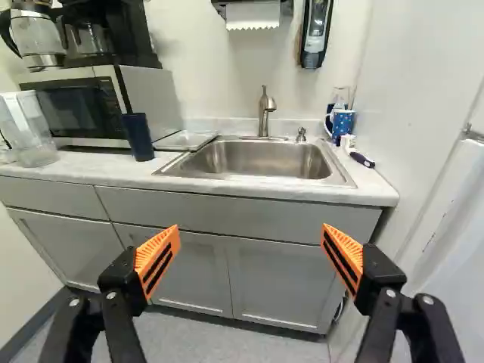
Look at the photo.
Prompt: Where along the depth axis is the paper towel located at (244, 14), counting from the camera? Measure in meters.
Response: About 0.647 m.

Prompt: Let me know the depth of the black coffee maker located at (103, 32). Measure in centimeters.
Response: About 67.1 cm.

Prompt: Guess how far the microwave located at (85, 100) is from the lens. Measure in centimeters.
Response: About 67.9 cm.

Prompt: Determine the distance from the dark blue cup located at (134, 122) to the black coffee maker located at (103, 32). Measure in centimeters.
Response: About 43.4 cm.

